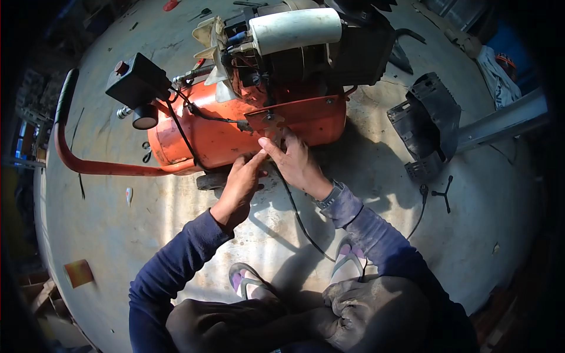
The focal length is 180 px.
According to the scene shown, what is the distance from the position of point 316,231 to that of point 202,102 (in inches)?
18.61

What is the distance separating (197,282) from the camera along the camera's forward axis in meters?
0.571

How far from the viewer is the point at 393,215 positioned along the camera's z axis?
1.773ft

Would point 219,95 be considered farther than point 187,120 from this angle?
No

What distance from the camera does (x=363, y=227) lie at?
0.918 feet

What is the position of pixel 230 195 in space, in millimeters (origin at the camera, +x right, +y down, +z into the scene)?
(-69, 15, 246)

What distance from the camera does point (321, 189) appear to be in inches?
11.33

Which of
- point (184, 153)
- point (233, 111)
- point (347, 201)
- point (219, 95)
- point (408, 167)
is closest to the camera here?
point (219, 95)

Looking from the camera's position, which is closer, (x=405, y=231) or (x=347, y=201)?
(x=347, y=201)

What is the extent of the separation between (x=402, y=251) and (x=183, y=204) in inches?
26.29

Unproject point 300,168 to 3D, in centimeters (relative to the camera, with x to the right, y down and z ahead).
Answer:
(3.2, -2.7, 28.6)

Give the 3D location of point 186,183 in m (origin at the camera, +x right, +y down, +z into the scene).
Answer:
(-0.340, -0.005, 0.597)

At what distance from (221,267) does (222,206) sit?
432 millimetres

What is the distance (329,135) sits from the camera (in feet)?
1.248

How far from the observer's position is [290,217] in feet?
1.834

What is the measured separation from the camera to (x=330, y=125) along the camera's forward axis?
35.3 centimetres

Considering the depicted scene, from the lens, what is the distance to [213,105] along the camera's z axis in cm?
31.3

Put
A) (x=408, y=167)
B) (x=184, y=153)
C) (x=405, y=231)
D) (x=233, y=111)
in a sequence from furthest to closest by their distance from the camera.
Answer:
(x=405, y=231), (x=408, y=167), (x=184, y=153), (x=233, y=111)

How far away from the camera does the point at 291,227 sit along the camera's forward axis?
0.555 meters

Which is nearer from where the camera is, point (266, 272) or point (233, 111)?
point (233, 111)

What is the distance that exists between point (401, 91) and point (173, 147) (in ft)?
2.743

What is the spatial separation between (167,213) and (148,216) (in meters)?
0.118

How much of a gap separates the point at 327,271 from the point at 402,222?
319 millimetres
